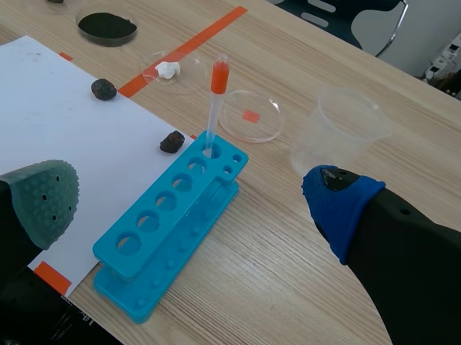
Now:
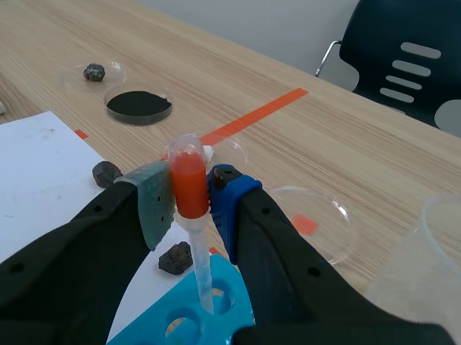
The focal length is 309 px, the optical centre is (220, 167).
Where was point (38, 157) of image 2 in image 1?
[38, 79]
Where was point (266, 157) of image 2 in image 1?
hidden
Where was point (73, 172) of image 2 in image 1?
[73, 89]
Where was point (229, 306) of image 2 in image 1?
[219, 155]
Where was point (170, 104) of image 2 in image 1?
[135, 26]
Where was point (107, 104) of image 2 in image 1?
[78, 27]
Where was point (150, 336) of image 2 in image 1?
[182, 170]
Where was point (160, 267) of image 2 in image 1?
[161, 149]
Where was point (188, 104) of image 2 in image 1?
[149, 25]
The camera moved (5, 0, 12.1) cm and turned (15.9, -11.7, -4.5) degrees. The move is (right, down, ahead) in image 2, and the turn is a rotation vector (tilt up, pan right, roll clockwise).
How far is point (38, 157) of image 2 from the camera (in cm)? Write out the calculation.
In image 1: (38, 79)
Lens distortion: small
With the camera's turn undone = (38, 79) rotated by (-15.9, 11.7, 4.5) degrees = (124, 161)
Shift in x = 124 - 38 = 86 px
Pixels from centre = 124 - 220 = -96 px
Depth = (focal length * move right - pixels from centre * move ahead) / shift = (309 * 5 - (-96) * 12.1) / 86 = (1545 - (-1161.6)) / 86 = 2706.6 / 86 = 31.5 cm
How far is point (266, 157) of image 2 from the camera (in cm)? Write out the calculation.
In image 1: hidden, so can't triangulate
Depth by eye ~ 35.6 cm
